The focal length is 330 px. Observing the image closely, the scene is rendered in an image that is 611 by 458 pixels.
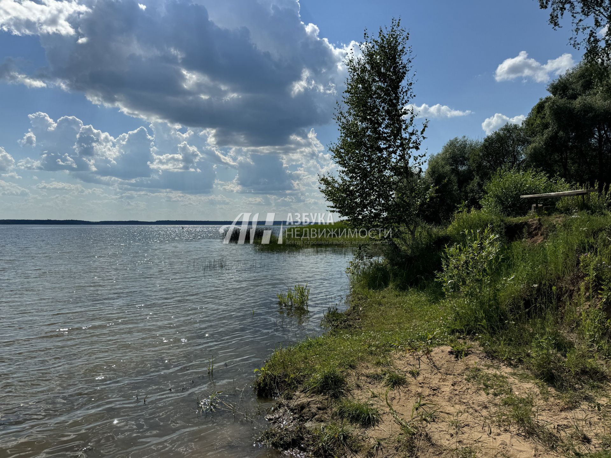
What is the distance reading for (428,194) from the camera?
16422mm

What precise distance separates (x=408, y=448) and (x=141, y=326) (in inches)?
395

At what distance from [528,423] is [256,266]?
22.5 m

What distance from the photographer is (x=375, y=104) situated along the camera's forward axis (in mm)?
16422

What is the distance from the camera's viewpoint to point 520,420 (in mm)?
4520

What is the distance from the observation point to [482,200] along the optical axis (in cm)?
1698

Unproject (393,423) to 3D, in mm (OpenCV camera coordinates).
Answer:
(1276, 2821, 4840)

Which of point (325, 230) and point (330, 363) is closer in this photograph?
point (330, 363)

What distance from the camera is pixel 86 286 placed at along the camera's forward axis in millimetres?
19000

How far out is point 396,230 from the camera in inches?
659

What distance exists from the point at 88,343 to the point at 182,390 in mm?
4838

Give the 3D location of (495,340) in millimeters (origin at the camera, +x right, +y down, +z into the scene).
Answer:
(3826, 2238, 6719)

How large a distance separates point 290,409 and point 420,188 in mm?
13540

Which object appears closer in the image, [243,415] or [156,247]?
[243,415]

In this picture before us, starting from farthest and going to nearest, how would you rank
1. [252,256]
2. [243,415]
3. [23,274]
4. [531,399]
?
1. [252,256]
2. [23,274]
3. [243,415]
4. [531,399]

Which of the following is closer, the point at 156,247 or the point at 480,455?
the point at 480,455

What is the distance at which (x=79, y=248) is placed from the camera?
50.2 metres

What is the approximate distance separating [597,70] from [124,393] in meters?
30.4

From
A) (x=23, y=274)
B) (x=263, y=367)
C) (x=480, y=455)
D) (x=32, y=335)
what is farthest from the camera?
(x=23, y=274)

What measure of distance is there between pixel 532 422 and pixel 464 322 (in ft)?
10.3

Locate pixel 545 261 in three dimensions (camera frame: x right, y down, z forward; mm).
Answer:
(6107, 830, 8492)

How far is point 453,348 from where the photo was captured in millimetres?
6727

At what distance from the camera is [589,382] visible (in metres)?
5.15
